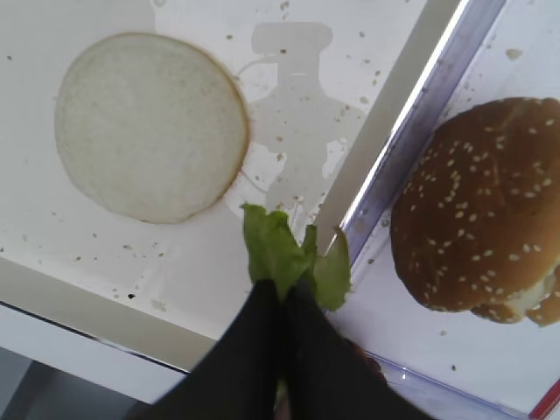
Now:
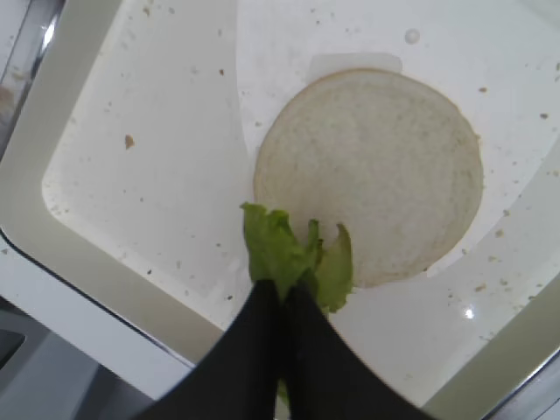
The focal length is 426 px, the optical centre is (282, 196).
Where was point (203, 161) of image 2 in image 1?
[17, 140]
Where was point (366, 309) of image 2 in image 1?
[194, 244]
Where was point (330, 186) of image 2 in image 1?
[122, 141]
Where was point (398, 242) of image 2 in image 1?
[191, 179]
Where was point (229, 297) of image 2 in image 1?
[77, 259]
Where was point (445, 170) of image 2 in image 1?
[209, 109]
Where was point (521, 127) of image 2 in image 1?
[268, 63]
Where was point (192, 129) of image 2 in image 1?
out of view
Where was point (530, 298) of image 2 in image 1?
[319, 206]
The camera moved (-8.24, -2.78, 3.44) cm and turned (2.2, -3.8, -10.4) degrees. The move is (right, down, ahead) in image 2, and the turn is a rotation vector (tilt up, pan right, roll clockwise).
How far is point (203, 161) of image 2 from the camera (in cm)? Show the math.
Match in image 1: (17, 140)
Lens distortion: small
With the camera's turn undone = (17, 140) rotated by (-2.2, 3.8, 10.4) degrees = (68, 116)
Disparity in x = 68 - 203 = -135 px
Pixels from centre = 68 - 282 = -214 px
Depth = (focal length * move right - pixels from centre * move ahead) / disparity = (426 * (-8.24) - (-214) * 3.44) / (-135) = (-3510.24 - (-736.16)) / (-135) = -2774.08 / (-135) = 20.5 cm
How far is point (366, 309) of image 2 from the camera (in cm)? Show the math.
Match in image 1: (194, 244)
Lens distortion: small
With the camera's turn undone = (194, 244) rotated by (-2.2, 3.8, 10.4) degrees = (214, 246)
Disparity in x = 214 - 366 = -152 px
Pixels from centre = 214 - 282 = -68 px
Depth = (focal length * move right - pixels from centre * move ahead) / disparity = (426 * (-8.24) - (-68) * 3.44) / (-152) = (-3510.24 - (-233.92)) / (-152) = -3276.32 / (-152) = 21.6 cm
